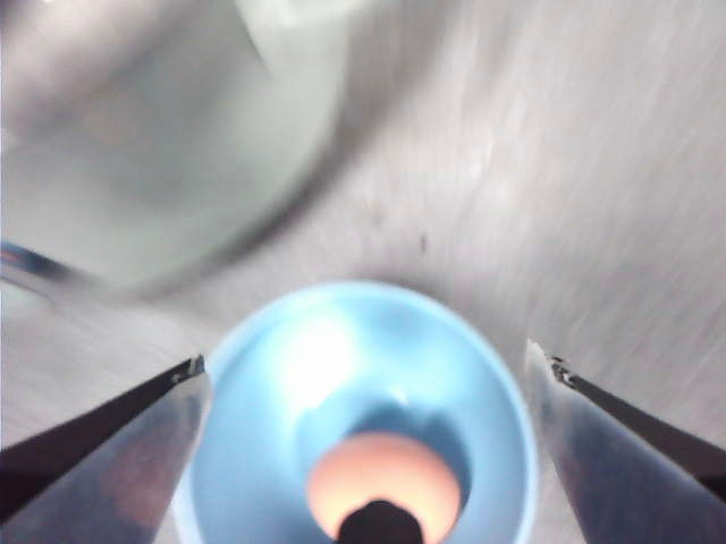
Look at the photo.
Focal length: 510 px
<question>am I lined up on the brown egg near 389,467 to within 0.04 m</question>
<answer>Nope</answer>
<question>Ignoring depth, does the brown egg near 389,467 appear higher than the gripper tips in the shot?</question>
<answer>Nope</answer>
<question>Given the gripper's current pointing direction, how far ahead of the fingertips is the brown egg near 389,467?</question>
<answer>Approx. 32 mm</answer>
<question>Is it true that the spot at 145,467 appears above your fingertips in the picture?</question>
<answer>Nope</answer>
